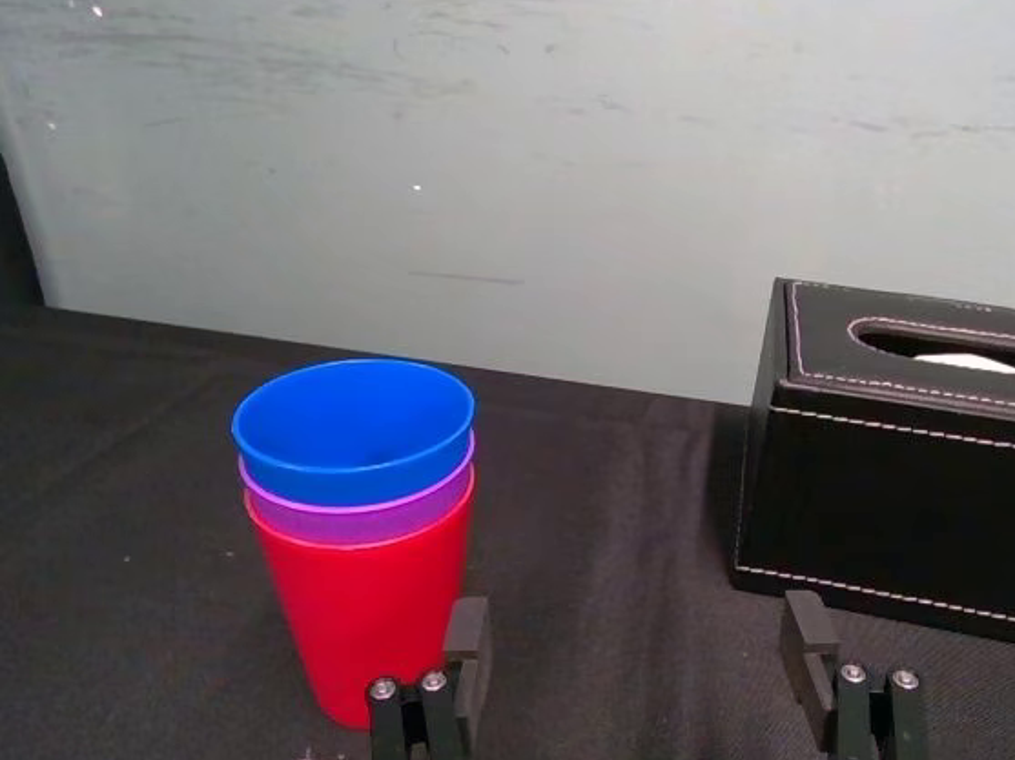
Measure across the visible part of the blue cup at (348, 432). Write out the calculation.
Physical span: about 6.0 cm
Endpoints: (232, 432), (469, 432)
Span in the image = 469 - 232 = 237 px
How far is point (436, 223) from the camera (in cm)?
72.3
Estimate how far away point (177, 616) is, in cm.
26.0
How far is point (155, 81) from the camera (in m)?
0.704
